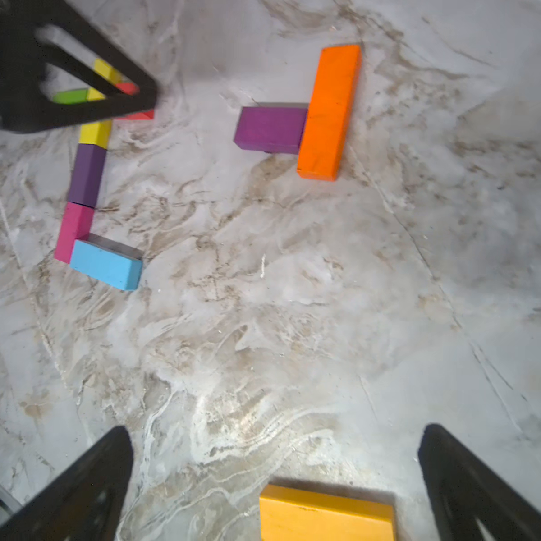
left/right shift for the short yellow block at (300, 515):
1.4 cm right
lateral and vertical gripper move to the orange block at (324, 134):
3.2 cm right, 7.1 cm up
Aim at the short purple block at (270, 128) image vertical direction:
Up
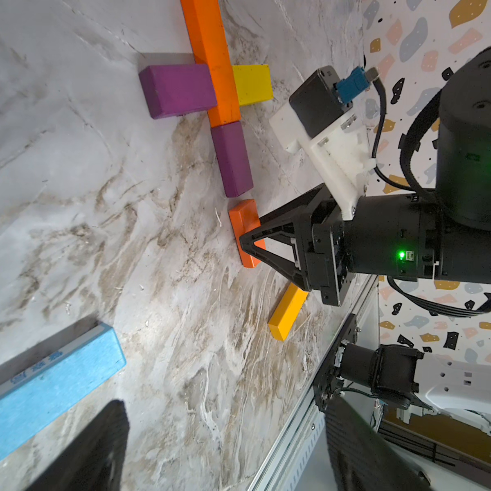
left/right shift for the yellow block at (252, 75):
2.4 cm right
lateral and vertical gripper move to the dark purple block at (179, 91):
3.5 cm left, 9.7 cm up
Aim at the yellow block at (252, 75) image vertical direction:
Up
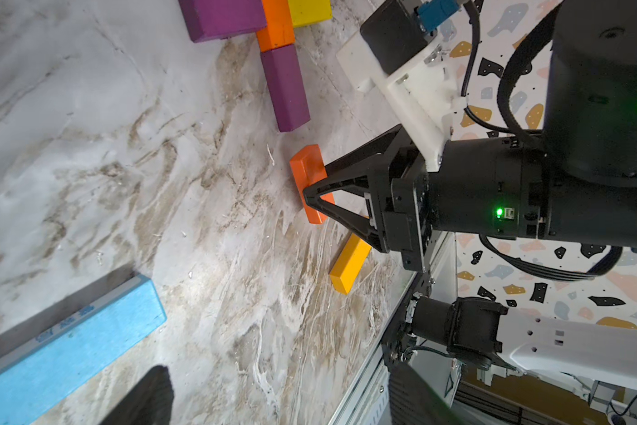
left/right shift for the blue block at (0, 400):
11.9 cm left
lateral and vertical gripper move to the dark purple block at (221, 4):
3.8 cm left, 10.7 cm up
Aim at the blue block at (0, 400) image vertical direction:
Down
